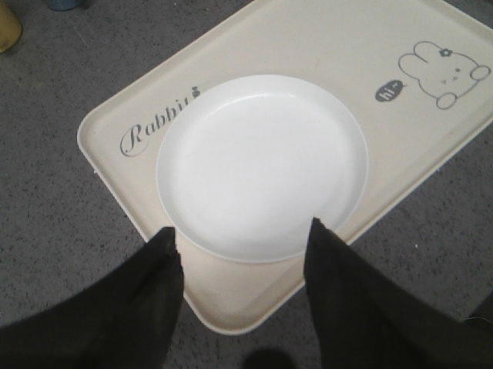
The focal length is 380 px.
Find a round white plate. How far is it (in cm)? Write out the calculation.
Position in the image: (264, 155)
Edge pixels: (174, 225), (348, 109)
Apparent span = sqrt((348 - 174)^2 + (225 - 109)^2) = 209 px
Real span ≈ 18.1 cm
Distance from the camera = focal length * real span / apparent span = 380 * 18.1 / 209 = 32.9 cm
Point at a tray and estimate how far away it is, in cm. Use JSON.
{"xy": [362, 49], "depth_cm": 38.3}
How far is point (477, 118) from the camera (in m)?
0.333
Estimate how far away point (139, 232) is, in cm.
33.1
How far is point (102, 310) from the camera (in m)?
0.071
